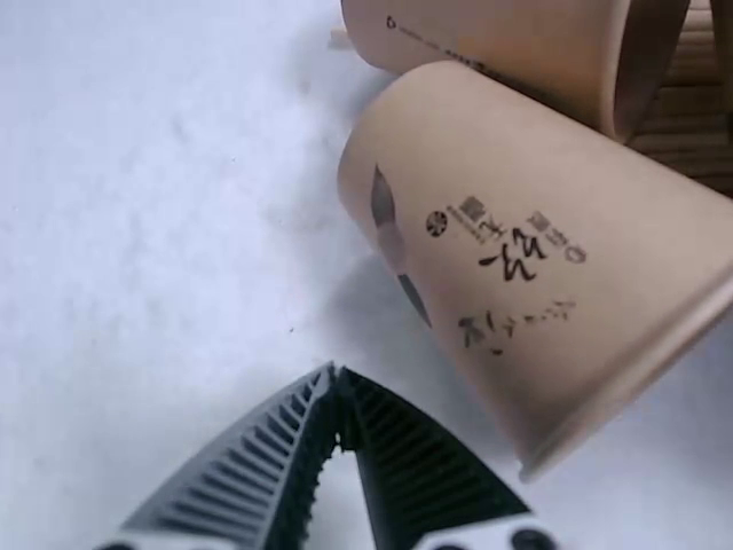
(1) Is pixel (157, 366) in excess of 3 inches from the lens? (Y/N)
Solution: Y
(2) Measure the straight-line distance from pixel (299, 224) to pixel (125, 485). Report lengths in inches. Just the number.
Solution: 3.6
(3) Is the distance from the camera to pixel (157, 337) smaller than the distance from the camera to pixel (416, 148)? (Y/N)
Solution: N
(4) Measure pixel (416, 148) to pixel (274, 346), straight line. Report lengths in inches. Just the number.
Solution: 2.9
